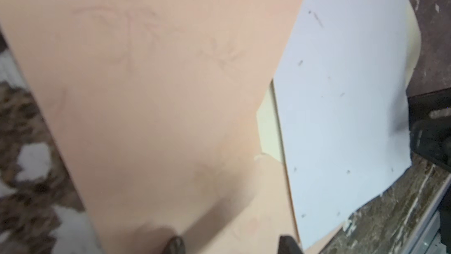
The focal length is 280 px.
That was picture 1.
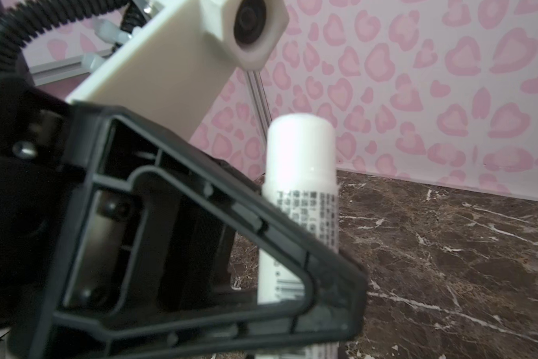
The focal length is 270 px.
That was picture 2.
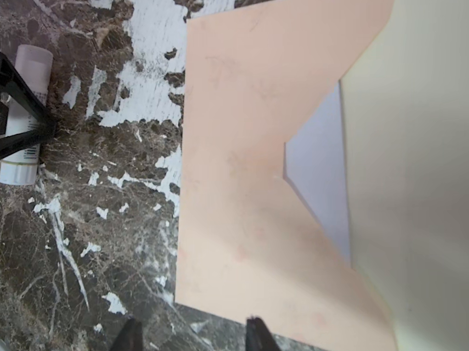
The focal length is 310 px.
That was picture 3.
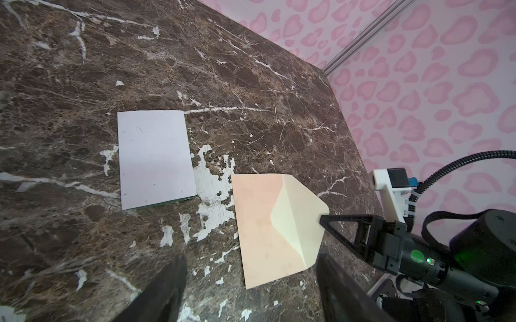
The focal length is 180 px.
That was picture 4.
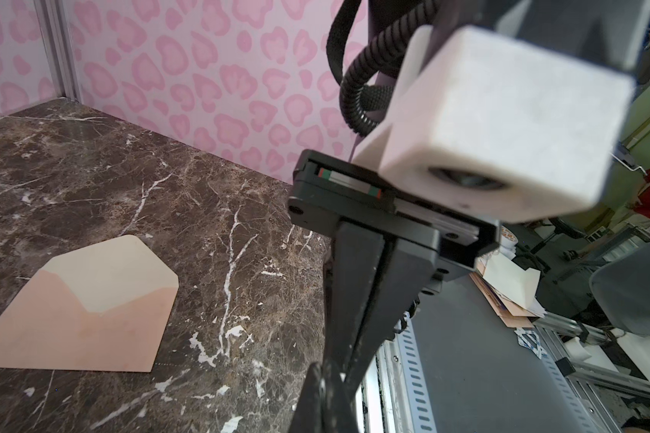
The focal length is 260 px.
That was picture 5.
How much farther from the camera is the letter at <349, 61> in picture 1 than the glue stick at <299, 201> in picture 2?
0.058 meters
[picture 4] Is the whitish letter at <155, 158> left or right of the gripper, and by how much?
Left 0.125 meters
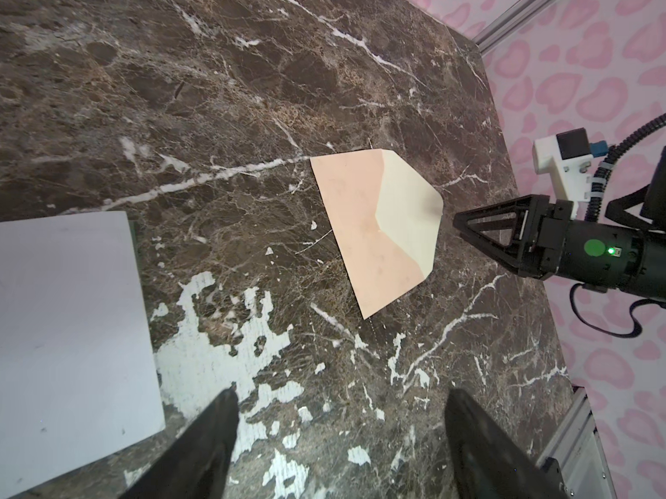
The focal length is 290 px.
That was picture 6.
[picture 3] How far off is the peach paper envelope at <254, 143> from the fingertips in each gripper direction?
Right 0.036 meters / up 0.008 meters / forward 0.085 meters
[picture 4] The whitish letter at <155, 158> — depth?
Around 0.242 meters
